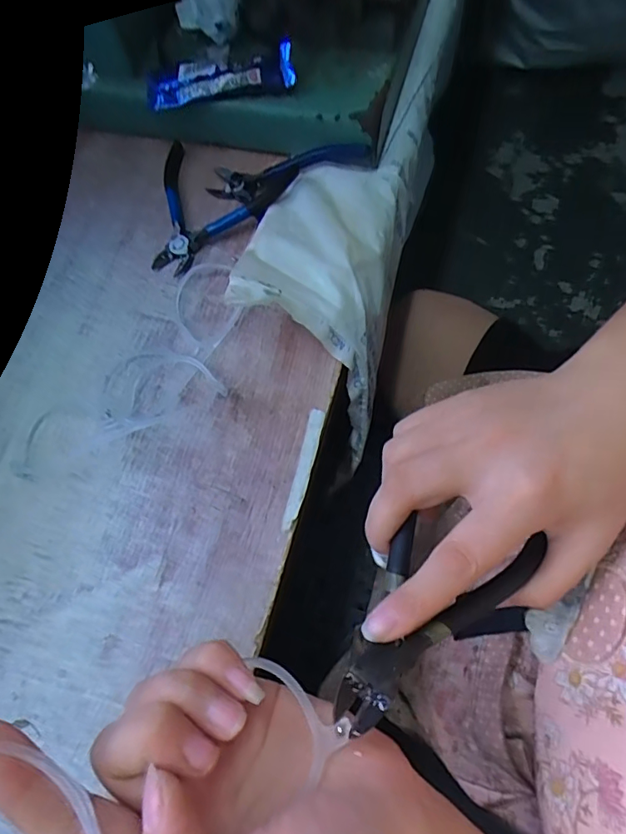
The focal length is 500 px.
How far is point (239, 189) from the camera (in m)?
0.367
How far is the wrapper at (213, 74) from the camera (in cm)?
37.2
